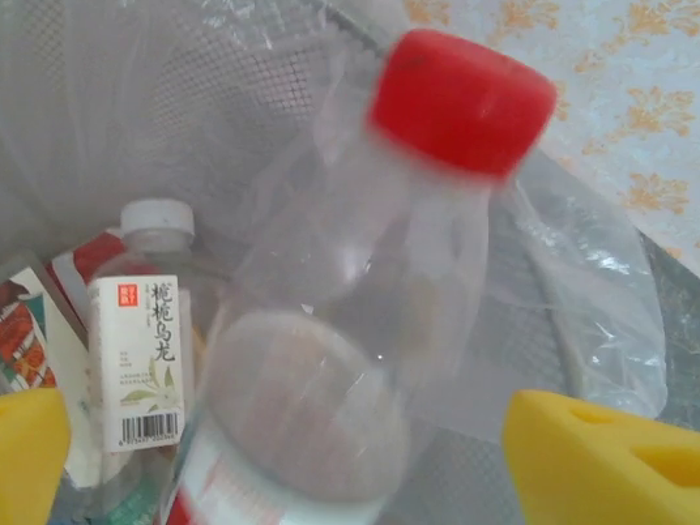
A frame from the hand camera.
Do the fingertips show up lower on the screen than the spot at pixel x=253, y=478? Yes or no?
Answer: No
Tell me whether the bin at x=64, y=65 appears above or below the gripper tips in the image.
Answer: Above
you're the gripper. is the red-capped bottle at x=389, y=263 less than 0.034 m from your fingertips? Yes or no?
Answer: No
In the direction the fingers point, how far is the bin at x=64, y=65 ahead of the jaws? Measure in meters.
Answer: About 0.116 m
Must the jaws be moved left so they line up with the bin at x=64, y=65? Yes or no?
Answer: Yes
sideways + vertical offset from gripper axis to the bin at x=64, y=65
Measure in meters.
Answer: 0.078 m to the left, 0.043 m up
